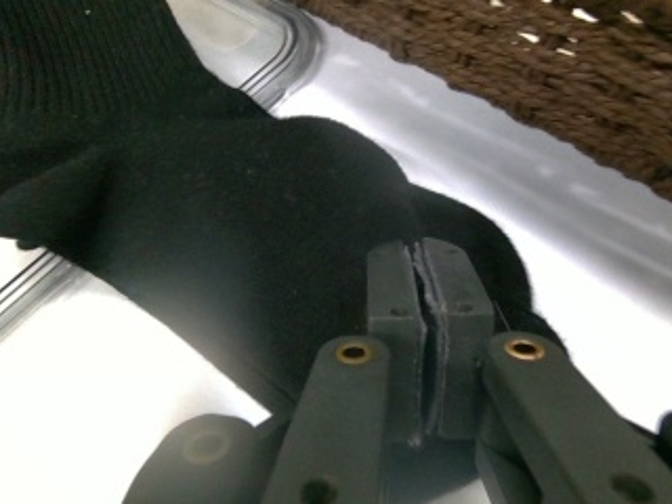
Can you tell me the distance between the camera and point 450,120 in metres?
0.16

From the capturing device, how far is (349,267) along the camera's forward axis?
10.5 centimetres

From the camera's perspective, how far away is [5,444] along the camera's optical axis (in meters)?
0.14

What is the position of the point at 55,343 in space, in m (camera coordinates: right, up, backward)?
(-0.086, -0.028, -0.148)

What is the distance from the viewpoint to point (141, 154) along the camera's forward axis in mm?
143

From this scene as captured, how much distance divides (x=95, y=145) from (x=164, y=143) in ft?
0.09

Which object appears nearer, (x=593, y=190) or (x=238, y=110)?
(x=593, y=190)

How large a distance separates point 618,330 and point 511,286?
0.04 meters

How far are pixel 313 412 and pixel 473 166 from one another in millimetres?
117

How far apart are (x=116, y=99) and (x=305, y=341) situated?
0.411ft

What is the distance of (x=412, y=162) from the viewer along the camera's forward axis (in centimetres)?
15.7

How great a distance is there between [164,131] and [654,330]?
15.8 centimetres

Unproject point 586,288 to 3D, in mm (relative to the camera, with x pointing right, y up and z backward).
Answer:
(73, -11, -126)

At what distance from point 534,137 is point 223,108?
0.367ft

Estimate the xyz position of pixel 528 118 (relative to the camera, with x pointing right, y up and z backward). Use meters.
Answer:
(0.065, 0.045, -0.149)

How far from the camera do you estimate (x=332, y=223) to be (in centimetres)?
11.3

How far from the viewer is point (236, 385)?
0.375ft

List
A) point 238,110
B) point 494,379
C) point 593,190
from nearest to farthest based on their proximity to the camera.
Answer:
point 494,379 → point 593,190 → point 238,110

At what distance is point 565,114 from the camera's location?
137mm

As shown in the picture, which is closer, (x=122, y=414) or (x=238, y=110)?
(x=122, y=414)

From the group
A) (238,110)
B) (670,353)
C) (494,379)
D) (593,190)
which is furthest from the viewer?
(238,110)

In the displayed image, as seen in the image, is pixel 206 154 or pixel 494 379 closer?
pixel 494 379

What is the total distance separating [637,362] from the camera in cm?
11.5
